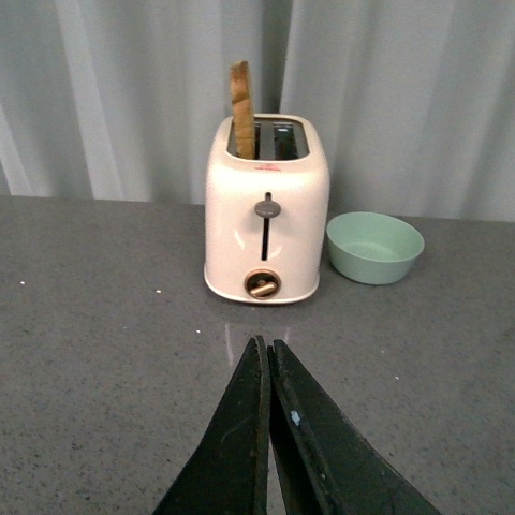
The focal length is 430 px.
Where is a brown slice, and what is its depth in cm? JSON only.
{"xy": [240, 83], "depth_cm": 44.7}
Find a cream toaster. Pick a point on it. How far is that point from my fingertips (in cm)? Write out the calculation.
Where the fingertips would meet: pixel (262, 353), depth ~ 10.2 cm
Cream toaster: pixel (266, 201), depth ~ 40.0 cm
Ahead = object depth - fingertip depth = 40.0 - 10.2 = 29.8 cm
Right of the fingertips ~ 3.0 cm
Down from the fingertips ~ -8.0 cm
Distance = sqrt(ahead**2 + right**2 + down**2) = sqrt(29.8**2 + 3.0**2 + (-8.0)**2) = 31.0 cm
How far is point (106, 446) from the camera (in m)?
0.348
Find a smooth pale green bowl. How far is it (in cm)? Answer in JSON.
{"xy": [373, 247], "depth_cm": 59.9}
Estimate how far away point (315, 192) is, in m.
0.417
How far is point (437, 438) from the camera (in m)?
0.357
